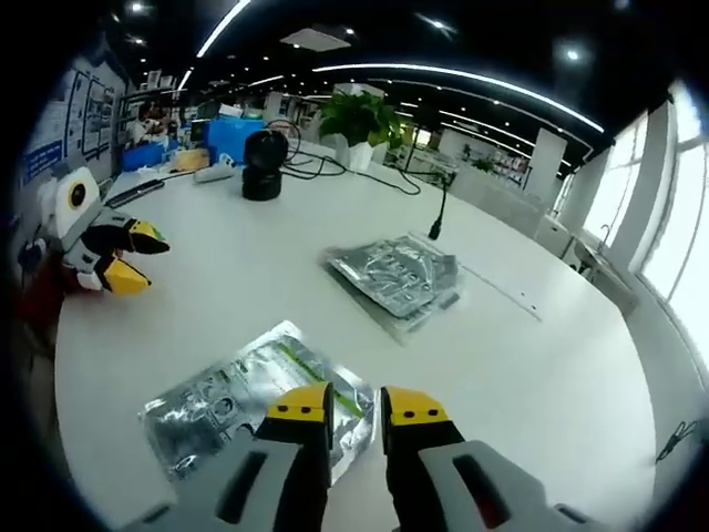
Would you say the potted plant at (360,120) lies more than 50 centimeters from where the camera is?
Yes.

Next: point (227,372) or point (552,335), which is closer to the camera?
Point (227,372).

Estimate the camera's range to point (277,285).
23.8 centimeters.

How much distance separates the camera from point (245,324)?
18.7 centimeters.

Point (261,335) — depth?
18.3 centimeters.

Looking at this photo, is point (338,328) or point (267,364) farther from where the picture was taken?
Point (338,328).

